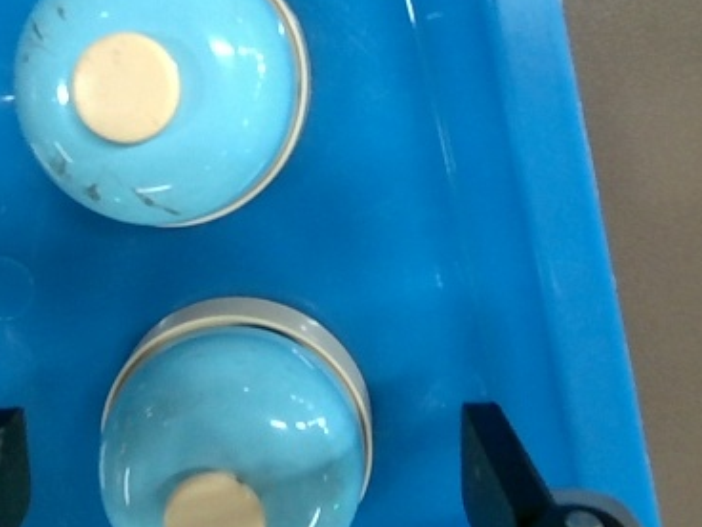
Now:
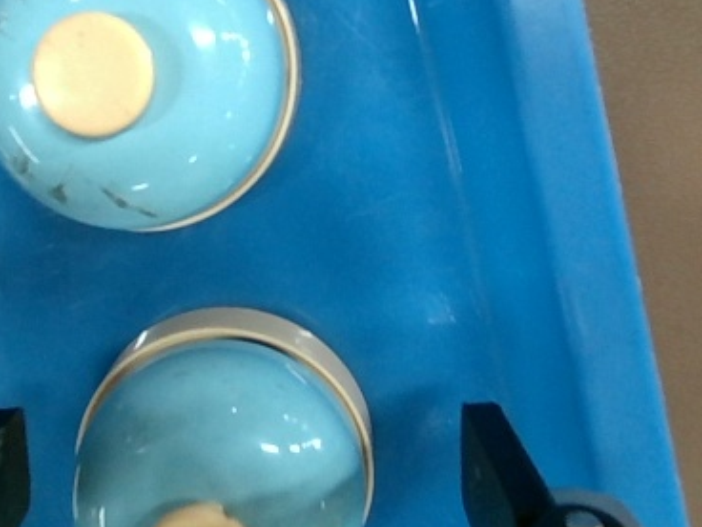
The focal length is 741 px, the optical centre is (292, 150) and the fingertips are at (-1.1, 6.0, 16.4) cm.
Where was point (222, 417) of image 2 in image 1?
[235, 396]
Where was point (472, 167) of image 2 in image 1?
[465, 168]
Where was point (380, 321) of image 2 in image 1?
[380, 311]
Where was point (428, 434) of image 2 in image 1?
[422, 414]
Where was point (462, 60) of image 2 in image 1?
[457, 71]
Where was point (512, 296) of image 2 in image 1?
[499, 290]
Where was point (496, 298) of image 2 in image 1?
[486, 291]
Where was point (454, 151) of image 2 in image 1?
[450, 153]
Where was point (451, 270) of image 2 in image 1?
[445, 263]
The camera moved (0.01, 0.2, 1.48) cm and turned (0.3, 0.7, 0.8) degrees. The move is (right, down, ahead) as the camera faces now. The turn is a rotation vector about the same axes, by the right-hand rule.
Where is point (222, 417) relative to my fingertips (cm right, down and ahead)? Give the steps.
In image 1: (235, 396)
Lens distortion: small
With the camera's turn undone = (235, 396) rotated by (-0.3, -0.7, -0.8) degrees = (229, 401)
Shift in y = 401 - 417 = -16 px
Pixels from centre = 401 - 150 = 251 px
Depth = (focal length * move down - pixels from centre * move ahead) / shift = (741 * 0.2 - 251 * 1.48) / (-16) = (148.2 - 371.48) / (-16) = -223.28 / (-16) = 14.0 cm
Right of the camera = (x - centre x) * depth / focal length = (222 - 292) * 14.0 / 741 = -1.3 cm
Down from the camera = (y - centre y) * depth / focal length = (417 - 150) * 14.0 / 741 = 5.0 cm
From the fingertips = (right, down, depth) - fingertips = (-1.3, 5.0, 14.0) - (-1.1, 6.0, 16.4) = (-0.2, -1.0, -2.4) cm
Is that point where the fingertips would close? maybe
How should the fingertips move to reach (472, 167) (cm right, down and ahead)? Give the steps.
In image 1: (465, 168)
Lens distortion: small
With the camera's turn undone = (465, 168) rotated by (-0.3, -0.7, -0.8) degrees = (456, 169)
Shift in x = 456 - 472 = -16 px
Pixels from centre = 456 - 292 = 164 px
Depth = (focal length * move right - pixels from centre * move ahead) / shift = (741 * 0.01 - 164 * 1.48) / (-16) = (7.41 - 242.72) / (-16) = -235.31 / (-16) = 14.7 cm
Right of the camera = (x - centre x) * depth / focal length = (472 - 292) * 14.7 / 741 = 3.6 cm
Down from the camera = (y - centre y) * depth / focal length = (167 - 150) * 14.7 / 741 = 0.3 cm
From the fingertips = (right, down, depth) - fingertips = (3.6, 0.3, 14.7) - (-1.1, 6.0, 16.4) = (4.7, -5.7, -1.7) cm
Is that point where the fingertips would close? no
